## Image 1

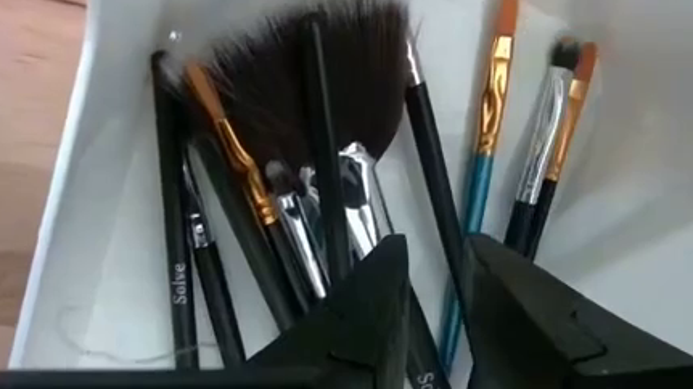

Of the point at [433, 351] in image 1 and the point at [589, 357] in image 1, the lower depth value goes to the point at [589, 357] in image 1.
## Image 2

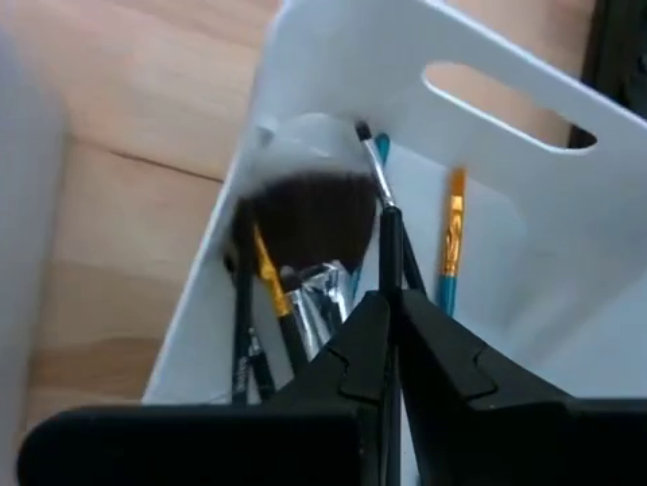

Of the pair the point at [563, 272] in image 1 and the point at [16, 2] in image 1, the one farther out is the point at [563, 272] in image 1.
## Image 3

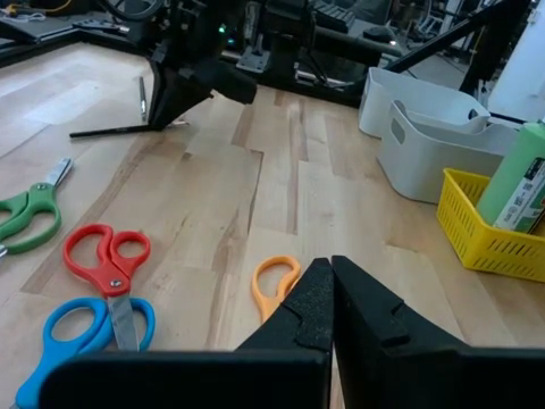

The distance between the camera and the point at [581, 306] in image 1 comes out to 7.1 cm.
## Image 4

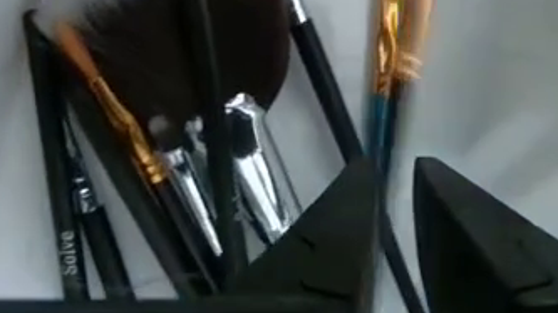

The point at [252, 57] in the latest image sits 12.5 cm from the camera.
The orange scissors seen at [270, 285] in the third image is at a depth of 27.1 cm.
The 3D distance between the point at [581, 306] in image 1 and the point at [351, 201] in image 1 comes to 6.8 cm.
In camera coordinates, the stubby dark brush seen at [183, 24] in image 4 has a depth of 11.7 cm.
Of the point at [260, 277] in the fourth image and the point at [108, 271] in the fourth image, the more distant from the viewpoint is the point at [108, 271] in the fourth image.
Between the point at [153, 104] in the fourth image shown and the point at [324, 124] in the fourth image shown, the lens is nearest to the point at [153, 104] in the fourth image shown.
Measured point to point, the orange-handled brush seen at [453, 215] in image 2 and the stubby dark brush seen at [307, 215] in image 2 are 6.1 cm apart.
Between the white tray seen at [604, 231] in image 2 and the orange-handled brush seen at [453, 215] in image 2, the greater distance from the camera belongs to the orange-handled brush.
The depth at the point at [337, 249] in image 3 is 32.7 cm.
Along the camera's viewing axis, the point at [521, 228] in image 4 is 7.2 cm out.
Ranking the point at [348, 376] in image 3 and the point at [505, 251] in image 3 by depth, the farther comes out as the point at [505, 251] in image 3.
